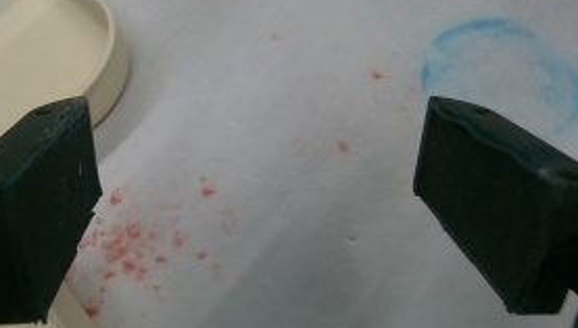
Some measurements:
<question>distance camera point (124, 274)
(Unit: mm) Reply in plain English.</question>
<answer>The estimated depth of point (124, 274) from the camera is 138 mm.</answer>
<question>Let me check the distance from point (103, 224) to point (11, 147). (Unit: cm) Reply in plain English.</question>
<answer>The segment joining point (103, 224) and point (11, 147) has a length of 7.4 cm.</answer>
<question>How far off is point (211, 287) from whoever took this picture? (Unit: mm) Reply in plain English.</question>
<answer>The z-distance from the camera to point (211, 287) is 133 mm.</answer>
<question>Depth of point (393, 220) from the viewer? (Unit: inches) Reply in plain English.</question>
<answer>The estimated depth of point (393, 220) from the camera is 5.3 in.</answer>
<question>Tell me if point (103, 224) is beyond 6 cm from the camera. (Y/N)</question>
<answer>Y.</answer>
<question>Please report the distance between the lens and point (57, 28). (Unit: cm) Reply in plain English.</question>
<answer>Along the camera's viewing axis, point (57, 28) is 18.9 cm out.</answer>
